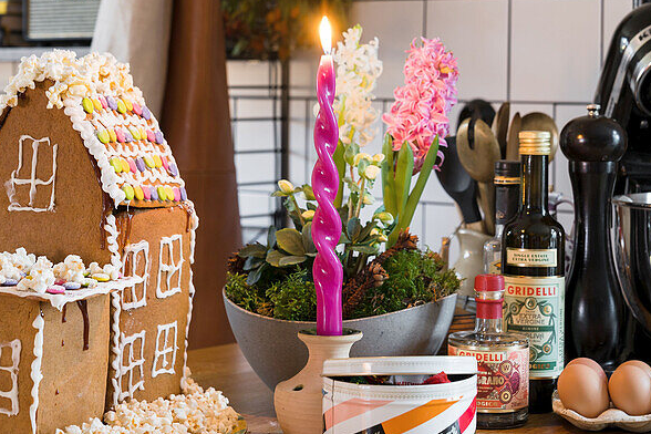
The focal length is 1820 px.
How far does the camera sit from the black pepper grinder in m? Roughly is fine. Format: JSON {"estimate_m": 1.6}
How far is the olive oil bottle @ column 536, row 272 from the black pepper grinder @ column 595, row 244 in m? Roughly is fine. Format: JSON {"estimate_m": 0.1}
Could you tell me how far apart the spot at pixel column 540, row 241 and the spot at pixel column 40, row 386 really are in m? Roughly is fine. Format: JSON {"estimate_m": 0.4}
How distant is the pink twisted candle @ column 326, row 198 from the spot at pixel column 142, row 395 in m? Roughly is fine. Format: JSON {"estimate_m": 0.2}
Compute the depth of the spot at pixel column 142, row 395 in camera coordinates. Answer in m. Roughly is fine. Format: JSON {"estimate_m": 1.4}
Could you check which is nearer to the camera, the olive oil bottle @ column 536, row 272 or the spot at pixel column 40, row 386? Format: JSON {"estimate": "spot at pixel column 40, row 386"}
